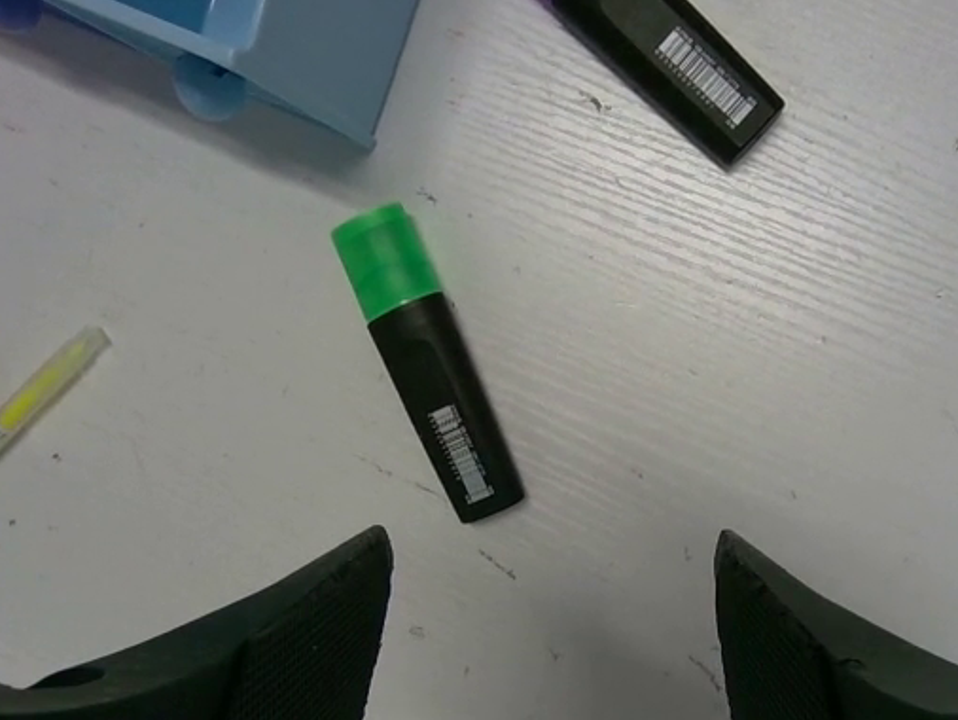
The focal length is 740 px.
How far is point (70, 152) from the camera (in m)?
0.265
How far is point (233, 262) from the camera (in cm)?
26.0
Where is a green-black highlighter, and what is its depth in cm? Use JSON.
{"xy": [381, 251], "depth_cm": 23.5}
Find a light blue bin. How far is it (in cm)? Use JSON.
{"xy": [319, 57], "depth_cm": 20.1}
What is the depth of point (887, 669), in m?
0.080
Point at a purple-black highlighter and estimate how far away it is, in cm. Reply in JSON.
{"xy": [654, 38], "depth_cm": 21.5}
